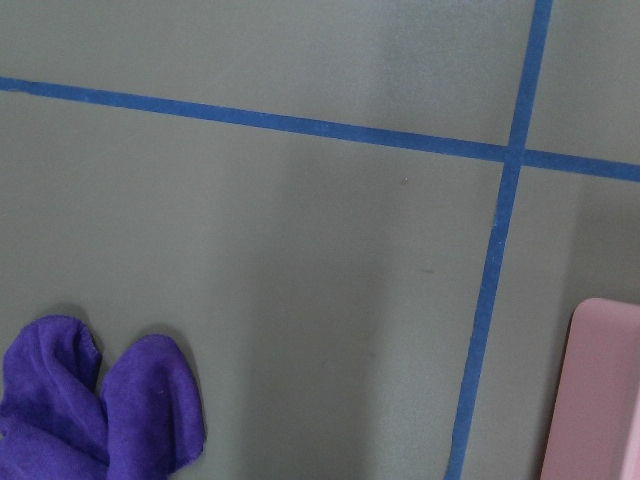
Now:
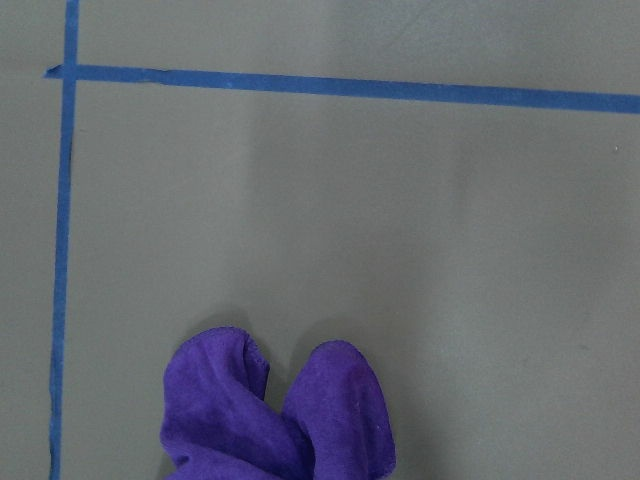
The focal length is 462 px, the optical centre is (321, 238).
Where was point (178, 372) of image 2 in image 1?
[15, 354]
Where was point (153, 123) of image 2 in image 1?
[19, 127]
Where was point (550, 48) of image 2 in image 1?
[353, 88]
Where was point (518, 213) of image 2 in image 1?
[322, 230]
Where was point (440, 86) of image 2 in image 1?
[262, 114]
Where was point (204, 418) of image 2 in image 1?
[35, 398]
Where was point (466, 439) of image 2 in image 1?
[269, 434]
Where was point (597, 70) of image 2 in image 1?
[391, 110]
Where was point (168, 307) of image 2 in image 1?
[18, 295]
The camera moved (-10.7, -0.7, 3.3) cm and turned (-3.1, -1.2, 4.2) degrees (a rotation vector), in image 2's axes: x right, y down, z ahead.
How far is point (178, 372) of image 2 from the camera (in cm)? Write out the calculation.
In image 1: (15, 354)
Lens distortion: small
With the camera's turn undone = (15, 354) rotated by (3.1, 1.2, -4.2) degrees = (41, 347)
Shift in x = 41 − 178 = -137 px
Pixels from centre = 41 − 321 = -280 px
Depth = (focal length × move right − pixels from centre × move ahead) / shift = (462 × (-10.7) − (-280) × 3.3) / (-137) = (-4943.4 − (-924)) / (-137) = -4019.4 / (-137) = 29.3 cm
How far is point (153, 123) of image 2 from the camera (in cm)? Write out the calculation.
In image 1: (19, 127)
Lens distortion: small
With the camera's turn undone = (19, 127) rotated by (3.1, 1.2, -4.2) degrees = (21, 124)
Shift in x = 21 − 153 = -132 px
Pixels from centre = 21 − 321 = -300 px
Depth = (focal length × move right − pixels from centre × move ahead) / shift = (462 × (-10.7) − (-300) × 3.3) / (-132) = (-4943.4 − (-990)) / (-132) = -3953.4 / (-132) = 29.9 cm
